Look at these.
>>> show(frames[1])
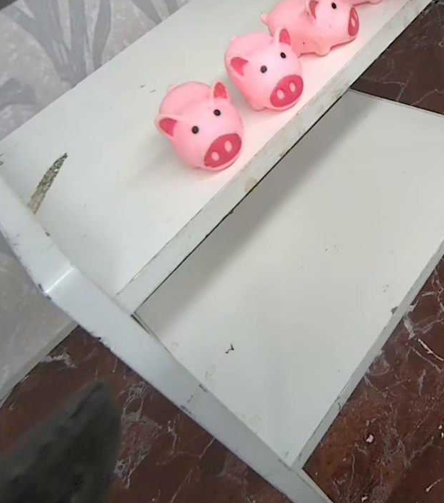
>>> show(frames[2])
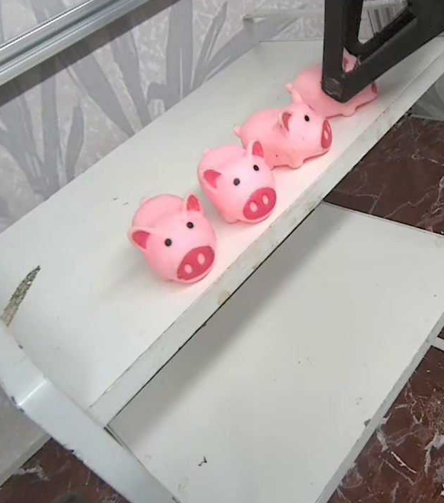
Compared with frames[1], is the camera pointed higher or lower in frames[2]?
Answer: higher
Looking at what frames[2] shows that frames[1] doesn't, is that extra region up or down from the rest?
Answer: up
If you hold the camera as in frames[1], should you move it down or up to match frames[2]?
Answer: up
